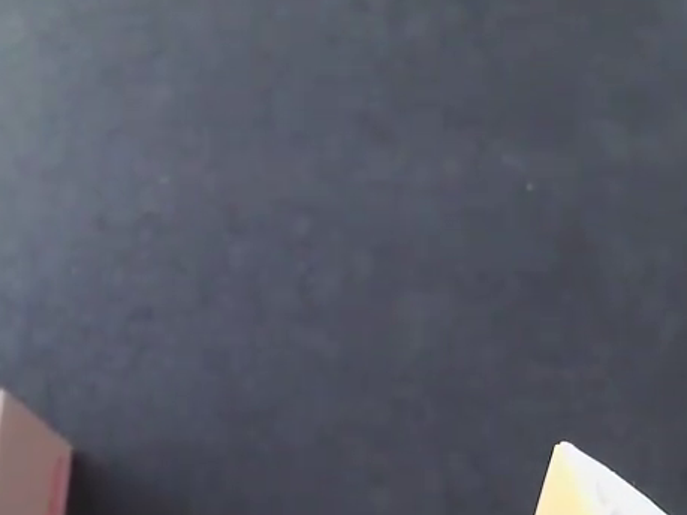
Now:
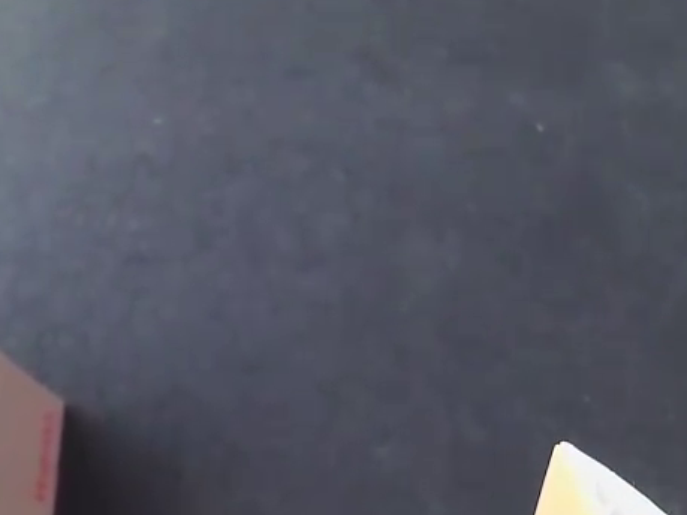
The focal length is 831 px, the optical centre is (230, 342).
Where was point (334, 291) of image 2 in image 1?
[330, 343]
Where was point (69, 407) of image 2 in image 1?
[77, 454]
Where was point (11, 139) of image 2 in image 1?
[21, 197]
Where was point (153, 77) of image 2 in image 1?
[158, 138]
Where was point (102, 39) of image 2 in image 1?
[110, 101]
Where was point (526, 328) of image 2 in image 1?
[513, 376]
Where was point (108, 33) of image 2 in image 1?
[115, 95]
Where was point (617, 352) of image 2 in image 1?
[601, 397]
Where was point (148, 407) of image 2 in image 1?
[153, 453]
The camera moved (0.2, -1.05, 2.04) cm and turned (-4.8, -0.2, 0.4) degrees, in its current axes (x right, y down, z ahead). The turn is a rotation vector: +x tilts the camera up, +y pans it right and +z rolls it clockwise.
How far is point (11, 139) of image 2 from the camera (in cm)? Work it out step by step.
Same point in image 1: (21, 197)
Lens distortion: too large to triangulate
Depth ~ 48.0 cm
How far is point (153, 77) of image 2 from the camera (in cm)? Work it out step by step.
Same point in image 1: (158, 138)
Lens distortion: too large to triangulate
Depth ~ 47.6 cm
